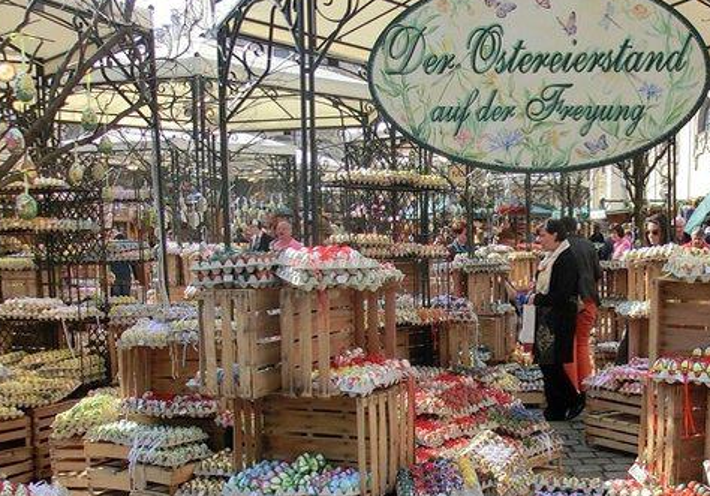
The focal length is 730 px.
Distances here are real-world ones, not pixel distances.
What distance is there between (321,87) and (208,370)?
6.71 m

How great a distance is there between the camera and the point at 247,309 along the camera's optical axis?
169 inches

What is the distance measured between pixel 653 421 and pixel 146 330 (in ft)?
12.9

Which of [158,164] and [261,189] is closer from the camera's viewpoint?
[158,164]

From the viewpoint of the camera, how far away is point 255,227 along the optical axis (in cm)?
1455

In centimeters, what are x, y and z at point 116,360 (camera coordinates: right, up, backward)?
(-258, -123, -823)

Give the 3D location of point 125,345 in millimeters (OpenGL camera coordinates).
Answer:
(-1841, -792, -6090)

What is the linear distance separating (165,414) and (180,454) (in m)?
0.52

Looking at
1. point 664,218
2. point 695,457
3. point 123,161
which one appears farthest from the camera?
point 123,161

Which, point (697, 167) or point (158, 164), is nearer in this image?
point (158, 164)

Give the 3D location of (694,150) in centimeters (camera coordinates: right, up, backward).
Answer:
(1379, 398, -2870)

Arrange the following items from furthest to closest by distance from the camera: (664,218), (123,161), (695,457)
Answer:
(123,161)
(664,218)
(695,457)

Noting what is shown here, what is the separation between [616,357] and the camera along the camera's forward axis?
364 inches

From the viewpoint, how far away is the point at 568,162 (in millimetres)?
4172

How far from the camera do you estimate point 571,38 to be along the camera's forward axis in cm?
419

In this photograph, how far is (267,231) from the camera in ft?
40.0

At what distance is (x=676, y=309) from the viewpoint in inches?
163

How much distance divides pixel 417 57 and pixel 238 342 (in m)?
1.95

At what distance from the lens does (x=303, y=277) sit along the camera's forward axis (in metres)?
4.17

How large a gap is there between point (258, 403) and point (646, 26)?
3293 mm

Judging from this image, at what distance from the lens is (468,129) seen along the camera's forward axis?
428 cm

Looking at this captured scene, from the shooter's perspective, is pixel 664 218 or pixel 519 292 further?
pixel 519 292

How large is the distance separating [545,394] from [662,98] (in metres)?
4.64
